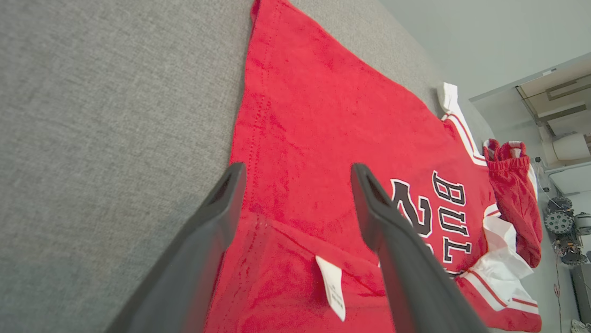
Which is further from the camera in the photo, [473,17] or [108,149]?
[473,17]

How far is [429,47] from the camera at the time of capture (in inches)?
26.65

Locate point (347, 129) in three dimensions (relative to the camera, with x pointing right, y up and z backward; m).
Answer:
(0.041, 0.030, -0.206)

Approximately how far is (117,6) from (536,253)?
0.565 m

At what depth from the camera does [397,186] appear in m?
0.233

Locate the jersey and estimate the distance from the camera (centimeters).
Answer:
(321,133), 18.7 centimeters

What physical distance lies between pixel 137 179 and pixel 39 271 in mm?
51

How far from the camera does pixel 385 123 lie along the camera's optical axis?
239mm

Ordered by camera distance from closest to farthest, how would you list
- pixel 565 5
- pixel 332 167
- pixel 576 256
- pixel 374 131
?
1. pixel 332 167
2. pixel 374 131
3. pixel 565 5
4. pixel 576 256

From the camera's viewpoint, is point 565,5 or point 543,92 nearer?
point 565,5

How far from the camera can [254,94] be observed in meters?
0.156

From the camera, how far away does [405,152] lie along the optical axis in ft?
0.813

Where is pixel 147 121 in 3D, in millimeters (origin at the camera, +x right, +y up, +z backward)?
(-72, 22, -123)

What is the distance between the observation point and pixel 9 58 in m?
0.095

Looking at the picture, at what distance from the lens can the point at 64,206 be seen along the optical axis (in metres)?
0.103

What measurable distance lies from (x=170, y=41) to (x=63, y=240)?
0.353ft

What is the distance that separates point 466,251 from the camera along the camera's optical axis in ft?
0.934

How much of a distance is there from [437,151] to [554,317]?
2180mm
